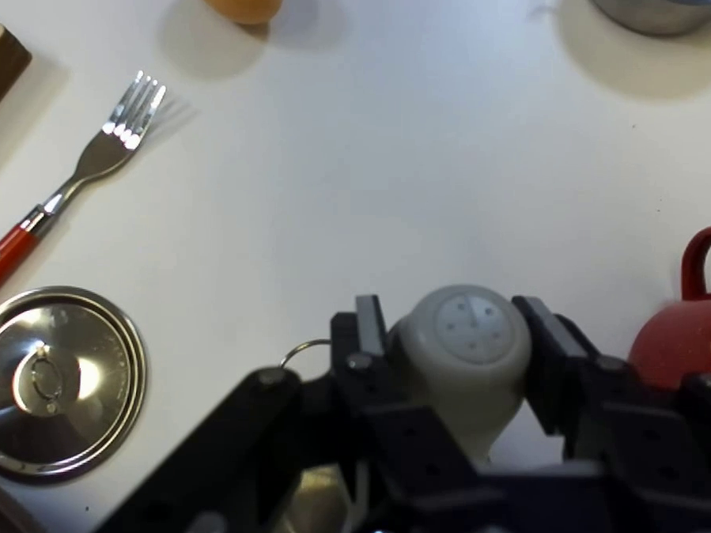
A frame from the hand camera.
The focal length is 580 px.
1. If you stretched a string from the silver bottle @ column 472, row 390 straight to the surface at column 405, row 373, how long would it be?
1.7 cm.
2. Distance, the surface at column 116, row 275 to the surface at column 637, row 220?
28.3 cm.
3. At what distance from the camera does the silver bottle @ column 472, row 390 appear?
12.9 cm.
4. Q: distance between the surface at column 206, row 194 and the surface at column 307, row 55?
10.2 cm.
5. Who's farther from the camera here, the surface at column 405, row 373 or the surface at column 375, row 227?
The surface at column 375, row 227.
